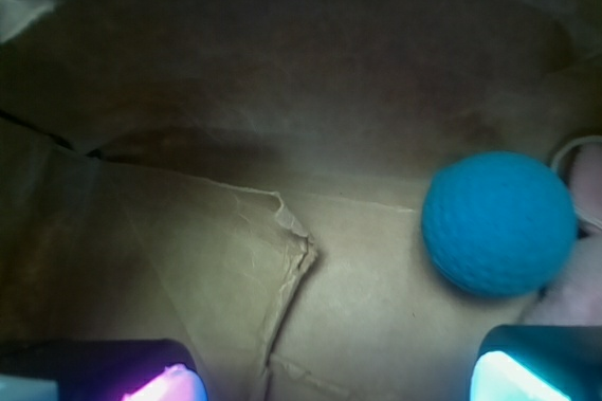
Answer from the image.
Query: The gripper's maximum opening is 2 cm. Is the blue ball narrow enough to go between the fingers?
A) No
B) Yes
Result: A
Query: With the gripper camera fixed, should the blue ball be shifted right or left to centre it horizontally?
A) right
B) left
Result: B
